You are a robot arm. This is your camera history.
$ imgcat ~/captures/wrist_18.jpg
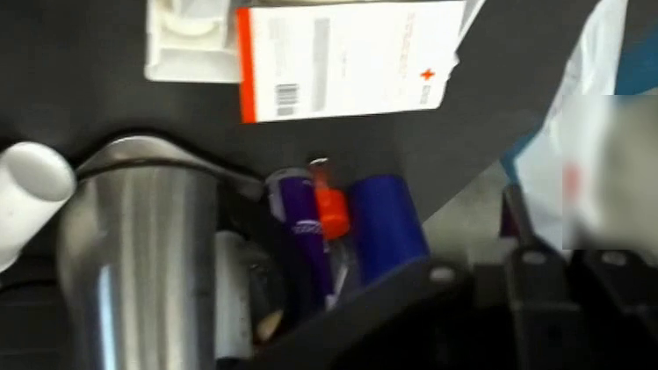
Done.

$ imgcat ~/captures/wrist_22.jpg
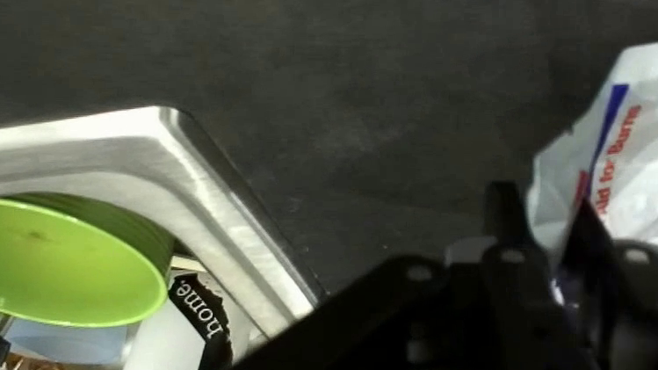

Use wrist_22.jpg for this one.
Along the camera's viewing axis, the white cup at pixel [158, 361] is 478mm out.
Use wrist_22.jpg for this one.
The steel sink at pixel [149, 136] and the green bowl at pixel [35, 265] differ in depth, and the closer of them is the steel sink.
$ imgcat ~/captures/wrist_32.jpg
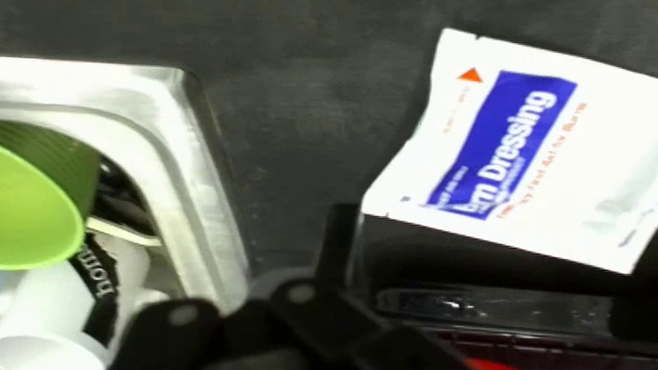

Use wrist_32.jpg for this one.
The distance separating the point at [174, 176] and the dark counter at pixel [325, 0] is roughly 115mm.
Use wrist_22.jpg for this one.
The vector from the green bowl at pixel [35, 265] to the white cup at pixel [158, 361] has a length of 110mm.
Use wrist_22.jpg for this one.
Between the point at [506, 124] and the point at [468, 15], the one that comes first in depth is the point at [468, 15].
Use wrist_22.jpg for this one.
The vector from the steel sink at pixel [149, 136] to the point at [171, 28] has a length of 44mm.
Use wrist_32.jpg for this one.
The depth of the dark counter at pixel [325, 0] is 222mm.
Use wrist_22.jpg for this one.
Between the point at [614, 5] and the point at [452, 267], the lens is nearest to the point at [452, 267].
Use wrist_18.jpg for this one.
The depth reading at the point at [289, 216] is 590mm.
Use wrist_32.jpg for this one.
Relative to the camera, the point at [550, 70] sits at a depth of 226mm.
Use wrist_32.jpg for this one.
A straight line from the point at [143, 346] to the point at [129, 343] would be 3mm long.
